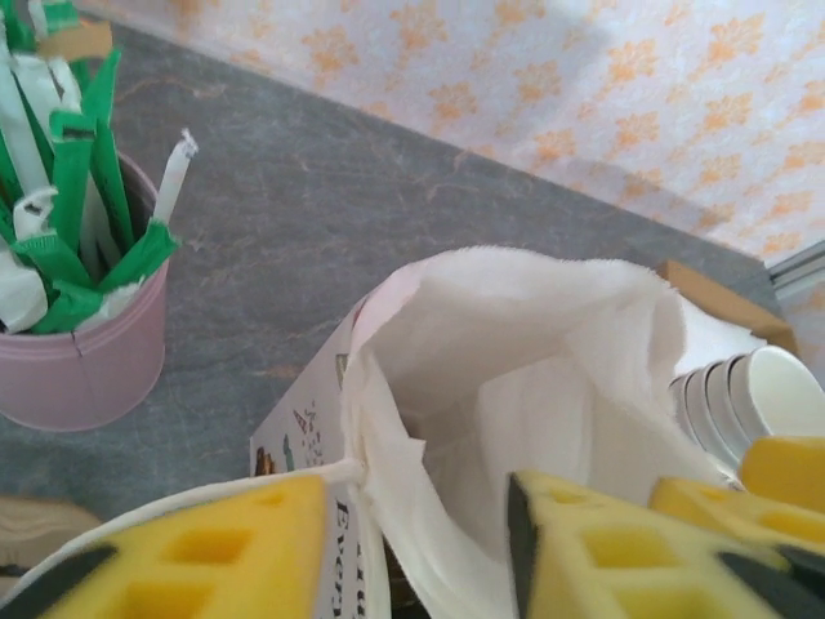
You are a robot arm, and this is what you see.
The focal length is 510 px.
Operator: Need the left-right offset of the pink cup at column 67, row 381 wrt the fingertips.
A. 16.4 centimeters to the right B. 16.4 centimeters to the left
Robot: B
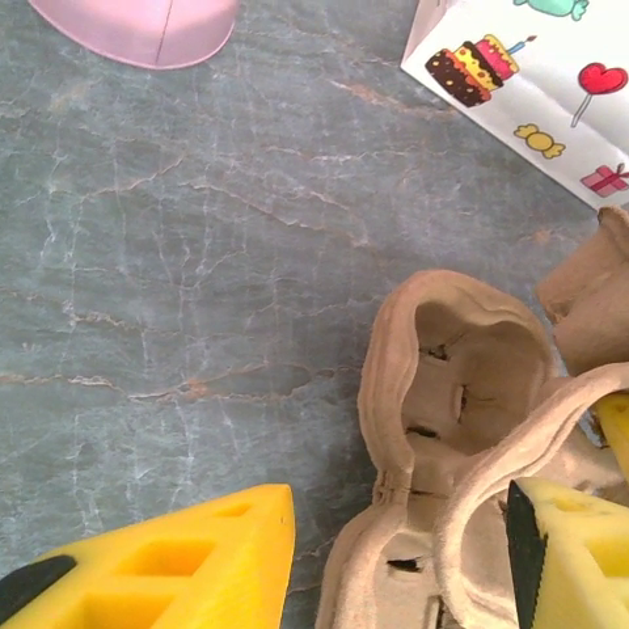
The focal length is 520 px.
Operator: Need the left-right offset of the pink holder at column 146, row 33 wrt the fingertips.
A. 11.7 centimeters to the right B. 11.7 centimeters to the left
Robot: B
